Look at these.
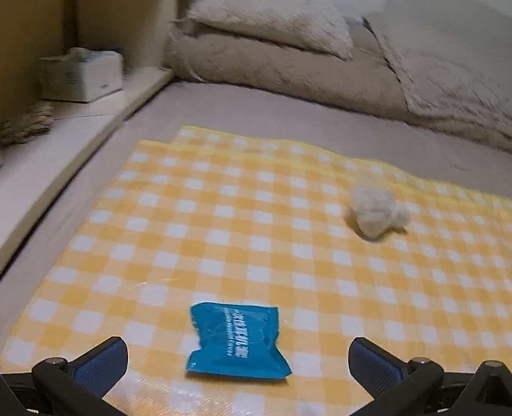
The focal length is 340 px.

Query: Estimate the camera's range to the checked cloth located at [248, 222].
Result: The camera is 324 mm from the checked cloth located at [248, 222].
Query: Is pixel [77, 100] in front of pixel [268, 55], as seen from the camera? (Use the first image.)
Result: Yes.
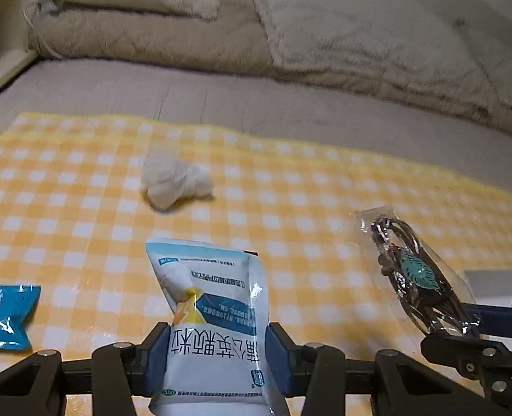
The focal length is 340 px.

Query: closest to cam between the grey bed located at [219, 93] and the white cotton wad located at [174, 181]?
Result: That would be the white cotton wad.
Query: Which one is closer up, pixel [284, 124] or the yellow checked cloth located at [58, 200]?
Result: The yellow checked cloth located at [58, 200] is the nearer one.
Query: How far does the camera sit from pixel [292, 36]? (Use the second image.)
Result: It's about 684 mm away.
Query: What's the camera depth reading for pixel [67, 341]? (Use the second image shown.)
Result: Somewhere near 212 mm.
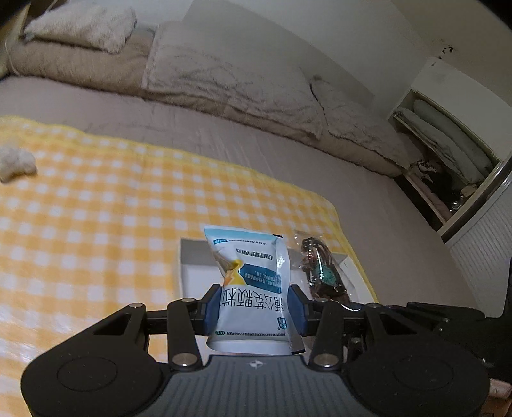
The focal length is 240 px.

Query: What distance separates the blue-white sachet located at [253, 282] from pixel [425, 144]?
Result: Looks like 1678 mm.
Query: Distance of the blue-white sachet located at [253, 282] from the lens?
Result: It's about 140 mm away.
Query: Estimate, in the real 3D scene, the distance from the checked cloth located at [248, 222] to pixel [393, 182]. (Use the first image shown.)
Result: Just about 238 mm.
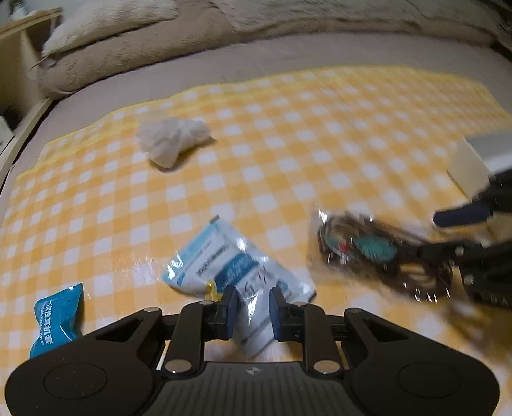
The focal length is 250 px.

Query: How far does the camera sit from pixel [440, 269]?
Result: The depth is 154 mm.
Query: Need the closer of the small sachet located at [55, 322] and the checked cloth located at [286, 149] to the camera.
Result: The small sachet is nearer the lens.
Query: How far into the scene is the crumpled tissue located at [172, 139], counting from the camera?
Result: 243 mm.
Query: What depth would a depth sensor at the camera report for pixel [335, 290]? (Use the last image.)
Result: Close to 170 mm.
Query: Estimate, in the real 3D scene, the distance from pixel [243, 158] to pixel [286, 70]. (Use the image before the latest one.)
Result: approx 580 mm
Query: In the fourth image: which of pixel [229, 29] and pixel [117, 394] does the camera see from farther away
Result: Pixel [229, 29] lies farther out.
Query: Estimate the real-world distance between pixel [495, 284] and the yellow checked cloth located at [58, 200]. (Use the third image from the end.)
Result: Approximately 503 mm.
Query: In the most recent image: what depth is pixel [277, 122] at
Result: Estimated at 298 mm.
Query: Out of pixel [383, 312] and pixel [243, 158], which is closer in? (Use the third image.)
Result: Pixel [383, 312] is the nearer one.
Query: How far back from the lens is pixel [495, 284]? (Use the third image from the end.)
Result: Pixel [495, 284] sits about 332 mm away.
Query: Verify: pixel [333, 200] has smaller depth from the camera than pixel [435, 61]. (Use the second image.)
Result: Yes.
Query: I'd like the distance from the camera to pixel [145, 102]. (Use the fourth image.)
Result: 352 mm.
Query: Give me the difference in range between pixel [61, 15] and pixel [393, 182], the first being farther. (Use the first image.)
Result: Looks like 133 mm.
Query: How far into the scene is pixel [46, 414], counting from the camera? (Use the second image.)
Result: Depth: 52 mm.
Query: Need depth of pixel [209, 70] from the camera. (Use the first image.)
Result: Depth: 676 mm.
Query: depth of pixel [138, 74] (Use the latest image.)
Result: That's 474 mm.
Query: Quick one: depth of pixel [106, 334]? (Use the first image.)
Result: Close to 195 mm.
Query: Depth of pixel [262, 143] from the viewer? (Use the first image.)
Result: Roughly 465 mm from the viewpoint.
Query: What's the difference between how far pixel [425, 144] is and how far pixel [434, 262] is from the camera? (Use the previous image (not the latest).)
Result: Roughly 430 mm.
